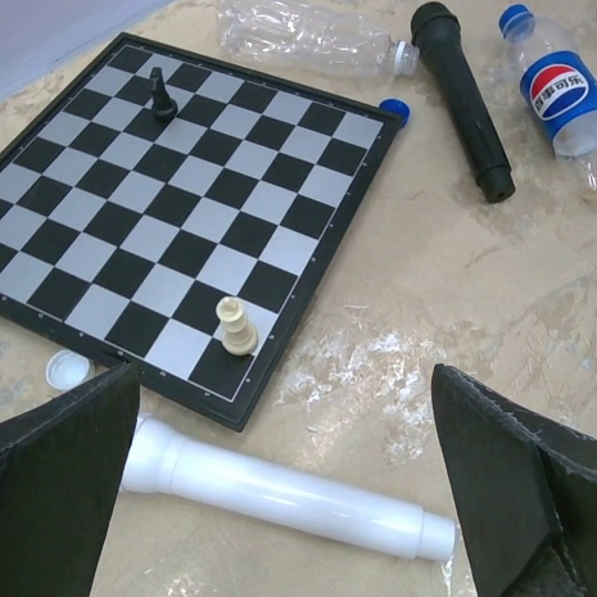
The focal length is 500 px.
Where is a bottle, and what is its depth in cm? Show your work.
Location: (265, 26)
Endpoints: (217, 15), (415, 68)
Apparent size = √((415 − 217)² + (68 − 15)²) = 205 px
Real size ≈ 22.0 cm
Distance = focal length × real size ÷ apparent size = 500 × 22.0 ÷ 205 = 53.7 cm
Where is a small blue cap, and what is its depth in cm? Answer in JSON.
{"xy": [393, 105], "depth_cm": 47.4}
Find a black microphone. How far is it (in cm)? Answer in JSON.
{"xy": [435, 28], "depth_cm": 48.6}
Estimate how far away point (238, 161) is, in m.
0.44
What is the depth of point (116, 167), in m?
0.43
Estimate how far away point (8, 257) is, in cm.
39.3
